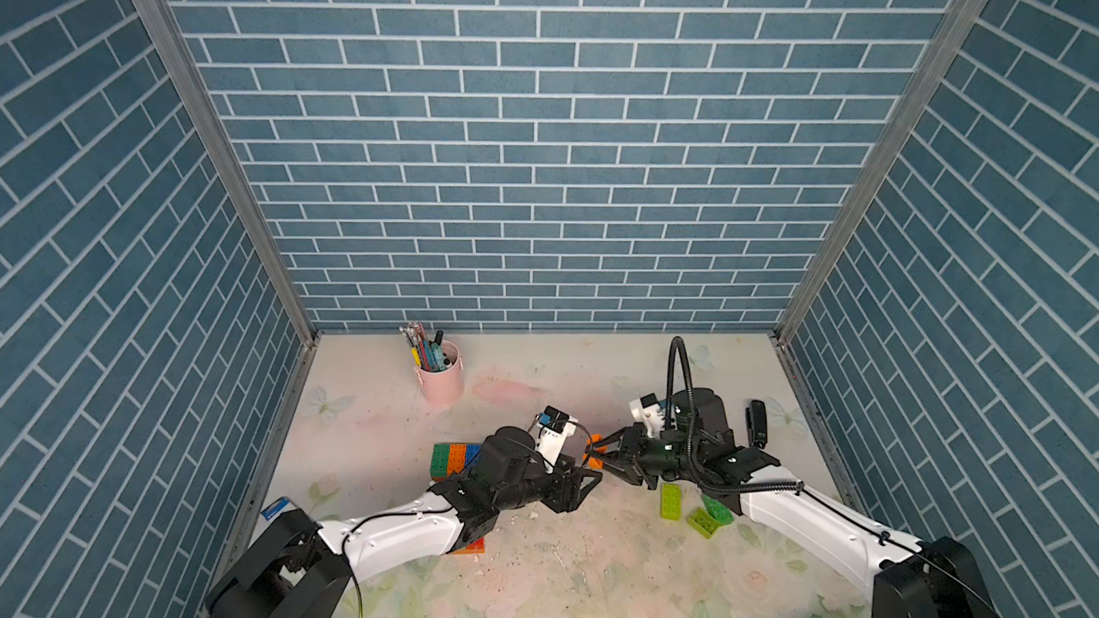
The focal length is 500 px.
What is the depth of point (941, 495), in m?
0.802
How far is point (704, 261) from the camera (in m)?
1.113
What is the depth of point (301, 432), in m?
1.059
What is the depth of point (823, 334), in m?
1.129
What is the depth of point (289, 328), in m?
1.198
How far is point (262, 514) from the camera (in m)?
0.925
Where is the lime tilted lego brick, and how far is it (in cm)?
(700, 519), 91.2 cm
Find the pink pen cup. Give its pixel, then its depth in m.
(439, 387), 1.055 m
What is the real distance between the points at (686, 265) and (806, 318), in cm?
34.2
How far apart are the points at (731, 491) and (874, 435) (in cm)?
53.1
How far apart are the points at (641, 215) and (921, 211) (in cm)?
47.2
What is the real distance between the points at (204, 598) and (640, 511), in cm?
79.4
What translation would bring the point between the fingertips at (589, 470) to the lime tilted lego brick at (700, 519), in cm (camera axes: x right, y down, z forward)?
21.2, 10.7, 9.5
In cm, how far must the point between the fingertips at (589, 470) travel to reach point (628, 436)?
9.6
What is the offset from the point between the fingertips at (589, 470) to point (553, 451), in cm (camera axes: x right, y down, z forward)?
-6.3, -4.2, -7.6
